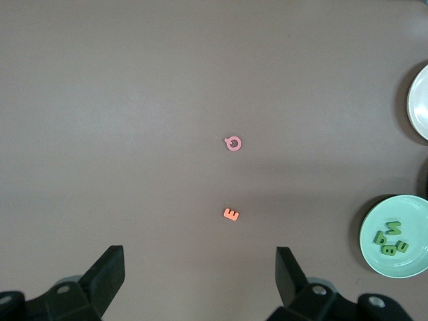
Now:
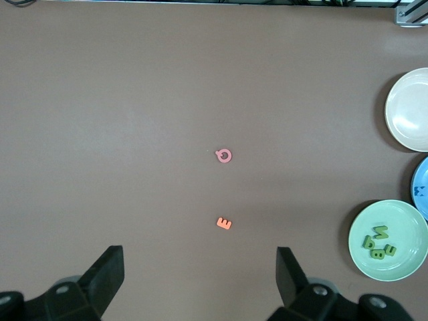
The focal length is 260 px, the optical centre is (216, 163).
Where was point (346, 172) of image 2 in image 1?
[361, 165]
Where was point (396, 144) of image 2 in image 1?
[416, 137]
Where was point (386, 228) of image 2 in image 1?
[399, 224]
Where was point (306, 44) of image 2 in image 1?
[327, 25]
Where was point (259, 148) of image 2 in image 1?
[270, 137]
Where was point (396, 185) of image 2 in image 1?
[414, 180]
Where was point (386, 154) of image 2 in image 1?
[405, 147]
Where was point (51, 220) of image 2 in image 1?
[50, 206]
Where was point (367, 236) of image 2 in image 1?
[379, 231]
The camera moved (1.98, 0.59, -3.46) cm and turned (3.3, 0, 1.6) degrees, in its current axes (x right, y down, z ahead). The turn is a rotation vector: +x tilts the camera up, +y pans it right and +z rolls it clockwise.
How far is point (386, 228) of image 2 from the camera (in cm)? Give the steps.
Same point in image 1: (399, 224)
Lens distortion: small
With the camera's turn undone = (399, 224) rotated by (-3.3, 0, -1.6) degrees = (404, 235)
Disparity in x = 404 - 386 = 18 px
Pixels from centre = 404 - 216 = 188 px
Depth = (focal length × move right - pixels from centre × move ahead) / disparity = (260 × 1.98 - 188 × (-3.46)) / 18 = (514.8 - (-650.48)) / 18 = 1165.28 / 18 = 64.7 cm
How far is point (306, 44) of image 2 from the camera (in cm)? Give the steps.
Same point in image 1: (327, 25)
Lens distortion: small
With the camera's turn undone = (327, 25) rotated by (-3.3, 0, -1.6) degrees = (320, 41)
Disparity in x = 320 - 306 = 14 px
Pixels from centre = 320 - 216 = 104 px
Depth = (focal length × move right - pixels from centre × move ahead) / disparity = (260 × 1.98 - 104 × (-3.46)) / 14 = (514.8 - (-359.84)) / 14 = 874.64 / 14 = 62.5 cm
